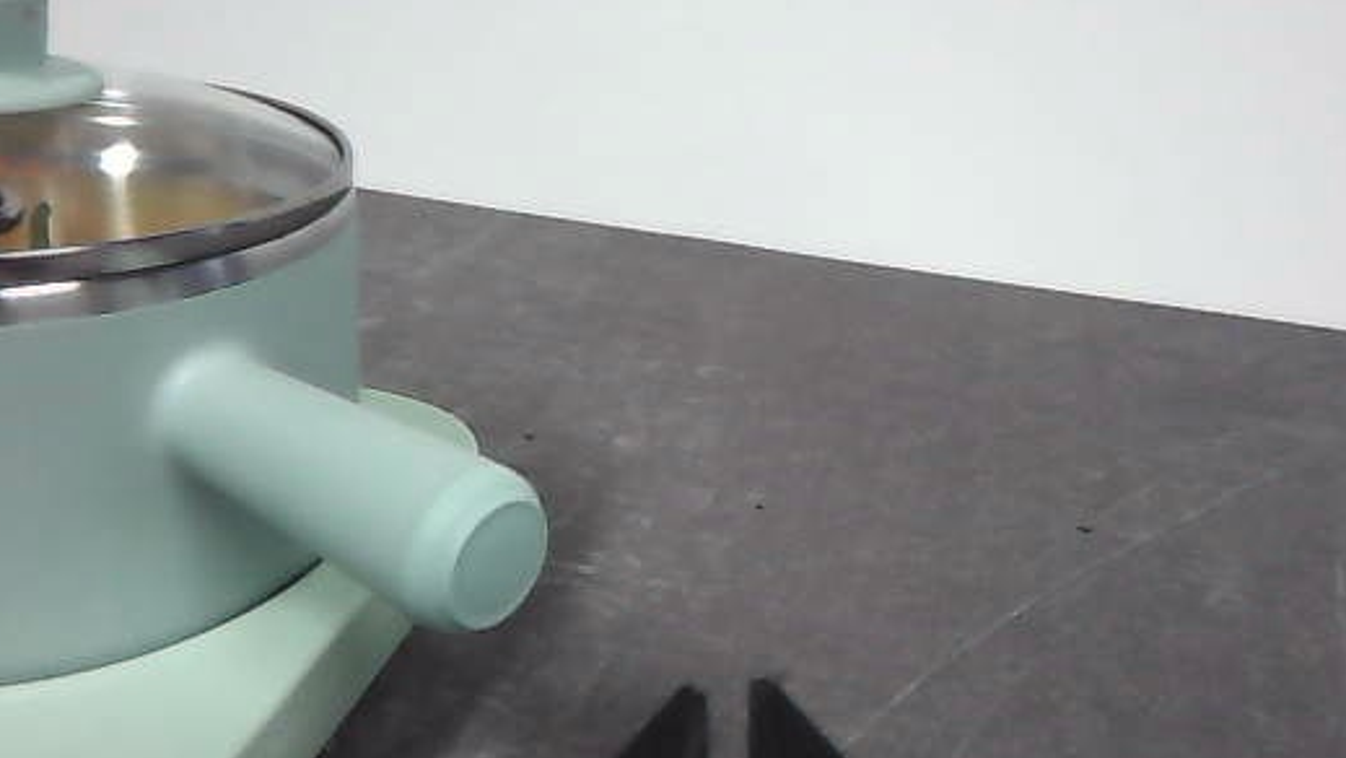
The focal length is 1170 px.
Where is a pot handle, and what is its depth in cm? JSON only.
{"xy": [424, 517], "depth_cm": 20.0}
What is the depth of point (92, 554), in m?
0.242
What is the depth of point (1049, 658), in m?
0.383
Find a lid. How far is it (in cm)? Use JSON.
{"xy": [66, 162], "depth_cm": 26.4}
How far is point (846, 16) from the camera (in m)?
0.677
